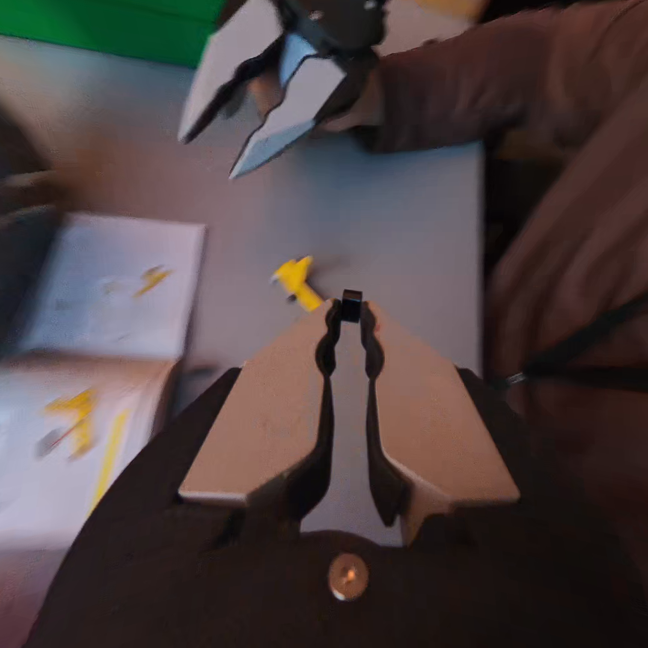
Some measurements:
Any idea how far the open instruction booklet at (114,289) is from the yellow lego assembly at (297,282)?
14.1cm

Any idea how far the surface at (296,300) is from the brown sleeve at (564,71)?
32.9cm

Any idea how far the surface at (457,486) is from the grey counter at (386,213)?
32.4cm

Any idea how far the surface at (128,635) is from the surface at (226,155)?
36.9cm

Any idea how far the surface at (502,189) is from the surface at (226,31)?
34.5cm

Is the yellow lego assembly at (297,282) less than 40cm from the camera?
Yes

